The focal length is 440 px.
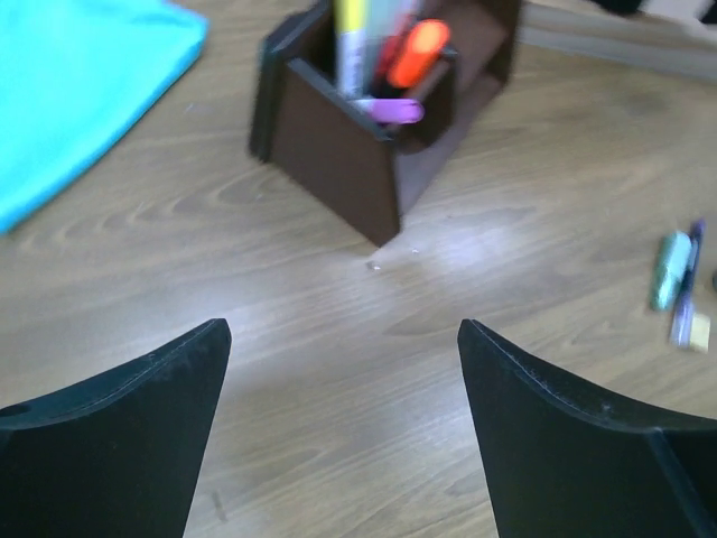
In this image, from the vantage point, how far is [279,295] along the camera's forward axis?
348mm

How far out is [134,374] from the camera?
0.10 m

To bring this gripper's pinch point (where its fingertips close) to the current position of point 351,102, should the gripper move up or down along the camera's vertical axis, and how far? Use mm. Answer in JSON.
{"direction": "up", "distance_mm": 114}

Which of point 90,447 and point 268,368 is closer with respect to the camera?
point 90,447

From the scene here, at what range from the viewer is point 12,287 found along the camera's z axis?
30.6 centimetres

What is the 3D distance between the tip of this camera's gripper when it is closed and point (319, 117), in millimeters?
162

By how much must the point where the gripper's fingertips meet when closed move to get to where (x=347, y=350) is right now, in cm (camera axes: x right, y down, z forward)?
(-0.5, 4.2, 20.3)

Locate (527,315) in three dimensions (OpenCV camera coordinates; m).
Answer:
(0.150, 0.037, 0.397)

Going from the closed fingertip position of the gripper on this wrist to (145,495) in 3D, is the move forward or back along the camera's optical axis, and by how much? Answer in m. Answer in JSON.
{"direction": "back", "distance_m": 0.056}

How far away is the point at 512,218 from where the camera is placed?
41.4cm

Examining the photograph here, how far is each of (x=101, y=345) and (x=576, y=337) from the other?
1.301 ft

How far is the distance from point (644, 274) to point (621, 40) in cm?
24.5

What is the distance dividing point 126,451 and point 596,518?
85mm

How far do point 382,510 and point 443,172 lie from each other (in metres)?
0.29

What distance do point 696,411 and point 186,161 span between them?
52.0 centimetres

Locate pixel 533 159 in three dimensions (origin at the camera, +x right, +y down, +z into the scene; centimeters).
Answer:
(17.1, -11.3, 43.2)

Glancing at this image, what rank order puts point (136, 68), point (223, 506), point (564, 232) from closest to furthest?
point (223, 506) < point (136, 68) < point (564, 232)

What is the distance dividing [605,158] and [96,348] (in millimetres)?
498

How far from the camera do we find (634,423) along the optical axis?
0.06 m

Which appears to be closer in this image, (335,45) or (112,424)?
(112,424)

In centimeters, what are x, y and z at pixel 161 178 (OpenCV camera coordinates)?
(-15.8, -7.5, 34.5)

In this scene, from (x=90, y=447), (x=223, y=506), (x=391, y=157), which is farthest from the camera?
(x=223, y=506)

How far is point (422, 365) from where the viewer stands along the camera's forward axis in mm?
365

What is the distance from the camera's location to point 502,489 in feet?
0.35

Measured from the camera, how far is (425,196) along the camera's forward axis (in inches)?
15.58

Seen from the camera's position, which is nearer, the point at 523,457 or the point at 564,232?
the point at 523,457

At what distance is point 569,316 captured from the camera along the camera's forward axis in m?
0.41
